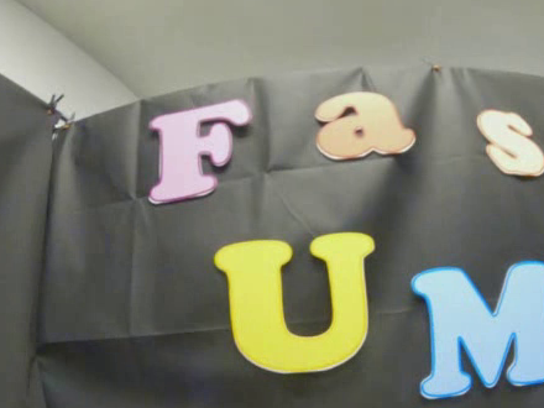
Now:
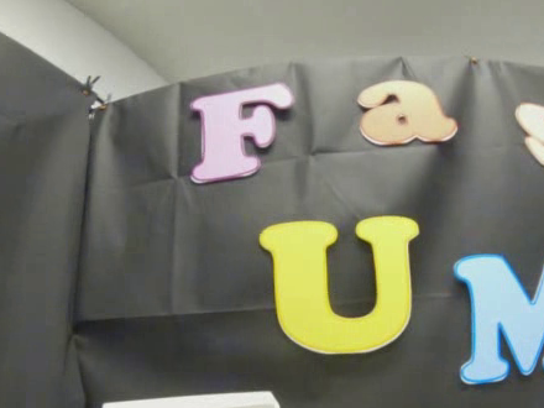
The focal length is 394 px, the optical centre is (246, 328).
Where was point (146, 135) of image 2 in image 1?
[107, 155]
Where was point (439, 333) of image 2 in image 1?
[398, 349]
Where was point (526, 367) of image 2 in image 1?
[489, 380]
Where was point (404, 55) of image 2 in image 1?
[365, 65]
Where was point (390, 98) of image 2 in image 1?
[347, 110]
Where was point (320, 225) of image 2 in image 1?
[275, 244]
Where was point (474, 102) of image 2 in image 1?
[434, 110]
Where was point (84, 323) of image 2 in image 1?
[46, 345]
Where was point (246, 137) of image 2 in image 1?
[203, 156]
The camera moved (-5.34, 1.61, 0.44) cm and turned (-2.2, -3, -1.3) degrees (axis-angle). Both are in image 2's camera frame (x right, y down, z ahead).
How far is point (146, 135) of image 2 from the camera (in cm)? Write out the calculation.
Match in image 1: (107, 155)
Lens distortion: too large to triangulate
Depth ≈ 100.8 cm
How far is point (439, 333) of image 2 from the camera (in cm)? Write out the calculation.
Match in image 1: (398, 349)
Lens distortion: too large to triangulate
Depth ≈ 79.2 cm
